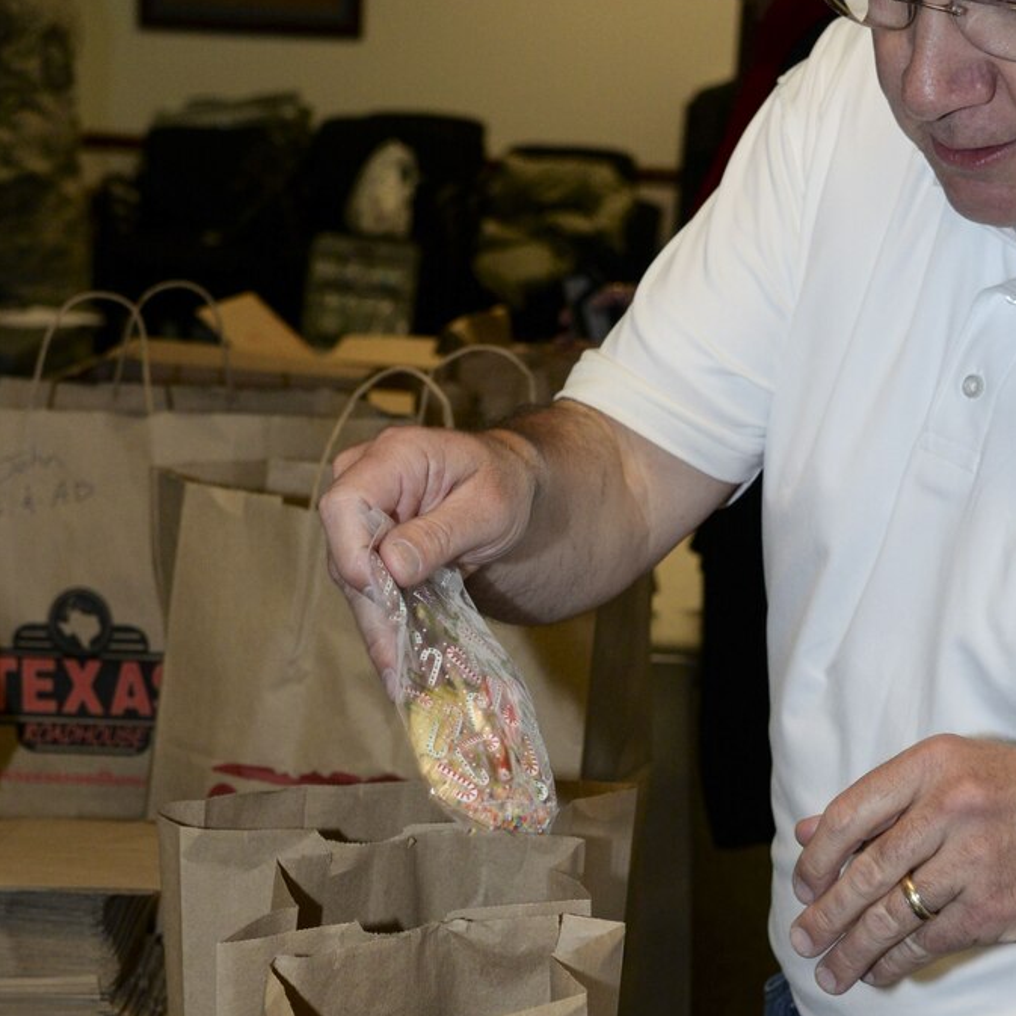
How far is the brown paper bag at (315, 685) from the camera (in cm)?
164.0
